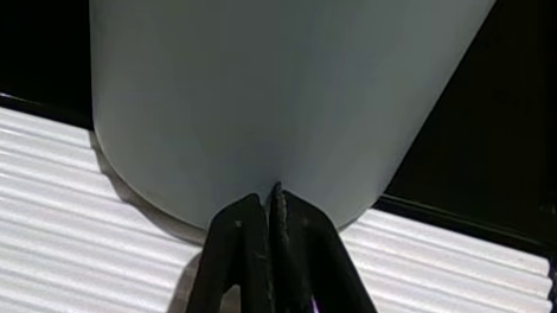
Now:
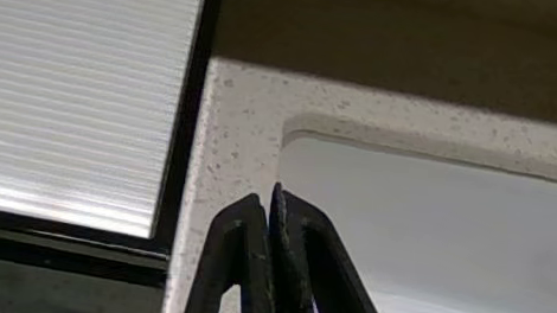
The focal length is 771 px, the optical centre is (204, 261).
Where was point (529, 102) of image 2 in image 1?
out of view
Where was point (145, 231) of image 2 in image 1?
out of view
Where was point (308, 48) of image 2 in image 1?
out of view
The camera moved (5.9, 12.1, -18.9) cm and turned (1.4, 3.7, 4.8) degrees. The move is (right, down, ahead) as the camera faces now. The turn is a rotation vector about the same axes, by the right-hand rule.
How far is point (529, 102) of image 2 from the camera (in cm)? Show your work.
In image 1: out of view, so can't triangulate
Depth by eye ≈ 42.4 cm
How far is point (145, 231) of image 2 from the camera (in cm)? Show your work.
In image 1: out of view, so can't triangulate
Depth by eye ≈ 26.3 cm
